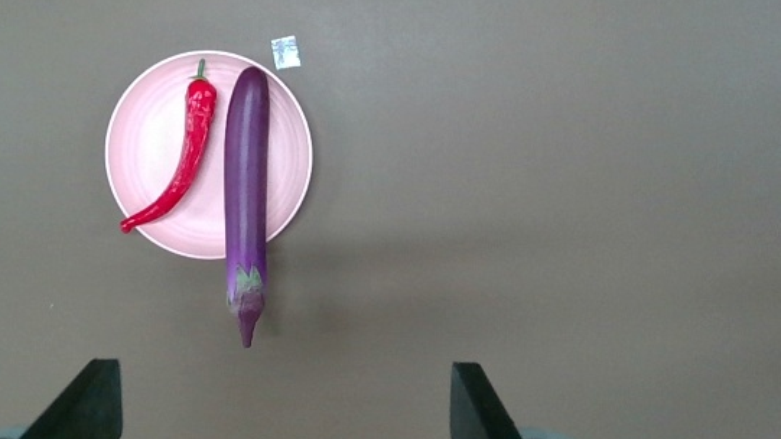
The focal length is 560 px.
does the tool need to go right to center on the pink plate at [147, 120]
no
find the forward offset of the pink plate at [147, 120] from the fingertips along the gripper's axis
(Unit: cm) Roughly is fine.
around 39 cm
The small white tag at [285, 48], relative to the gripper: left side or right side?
left
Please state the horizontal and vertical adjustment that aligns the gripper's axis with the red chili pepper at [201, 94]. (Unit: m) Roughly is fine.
left by 0.10 m, then up by 0.09 m
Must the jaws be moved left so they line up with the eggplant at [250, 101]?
yes
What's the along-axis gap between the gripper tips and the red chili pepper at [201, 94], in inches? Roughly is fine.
around 14 in
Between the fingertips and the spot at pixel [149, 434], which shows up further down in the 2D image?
the spot at pixel [149, 434]
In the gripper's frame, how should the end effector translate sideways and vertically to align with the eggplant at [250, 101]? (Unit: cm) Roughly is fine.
left by 6 cm, then up by 9 cm
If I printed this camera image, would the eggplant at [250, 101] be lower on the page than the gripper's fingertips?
no
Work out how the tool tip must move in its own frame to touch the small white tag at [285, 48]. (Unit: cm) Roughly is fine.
left by 3 cm, then up by 14 cm, then forward by 40 cm
